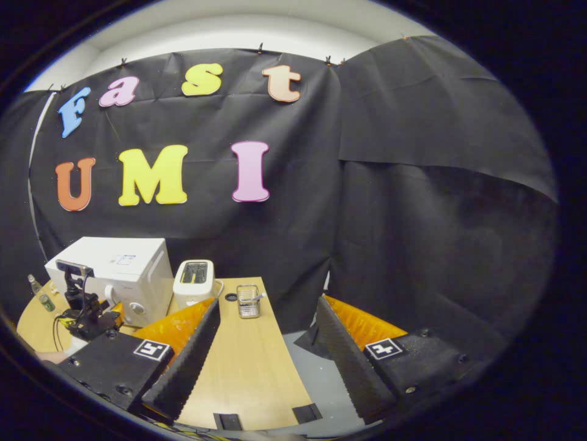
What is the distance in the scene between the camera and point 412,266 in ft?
2.07

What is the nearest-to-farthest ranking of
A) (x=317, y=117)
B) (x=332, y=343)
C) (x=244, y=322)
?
1. (x=332, y=343)
2. (x=244, y=322)
3. (x=317, y=117)

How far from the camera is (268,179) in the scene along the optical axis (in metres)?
0.88

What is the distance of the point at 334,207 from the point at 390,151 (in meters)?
0.45

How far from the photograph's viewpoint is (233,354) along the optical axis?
422 millimetres

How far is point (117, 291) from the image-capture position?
1.089 ft

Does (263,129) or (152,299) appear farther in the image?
(263,129)

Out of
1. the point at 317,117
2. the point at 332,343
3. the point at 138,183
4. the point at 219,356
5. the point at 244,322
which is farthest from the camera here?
the point at 317,117

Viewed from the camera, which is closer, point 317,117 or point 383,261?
point 383,261

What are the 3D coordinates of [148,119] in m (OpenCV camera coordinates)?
(-0.656, -0.568, 0.615)

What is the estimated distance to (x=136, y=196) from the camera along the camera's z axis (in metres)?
0.70

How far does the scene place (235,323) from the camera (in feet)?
1.85

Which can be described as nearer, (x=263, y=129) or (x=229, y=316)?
(x=229, y=316)

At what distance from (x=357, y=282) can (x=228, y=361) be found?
2.358ft

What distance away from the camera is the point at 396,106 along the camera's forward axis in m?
0.58

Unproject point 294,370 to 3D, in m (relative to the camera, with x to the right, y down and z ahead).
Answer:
(0.028, 0.465, 0.387)

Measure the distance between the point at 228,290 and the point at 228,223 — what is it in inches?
13.57

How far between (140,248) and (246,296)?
431 millimetres

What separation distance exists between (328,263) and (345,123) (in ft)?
2.91

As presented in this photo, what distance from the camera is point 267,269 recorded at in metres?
1.01

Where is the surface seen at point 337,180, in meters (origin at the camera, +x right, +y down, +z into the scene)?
(0.230, -0.229, 0.979)

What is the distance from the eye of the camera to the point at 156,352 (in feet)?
0.17

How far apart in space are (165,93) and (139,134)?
0.27 m
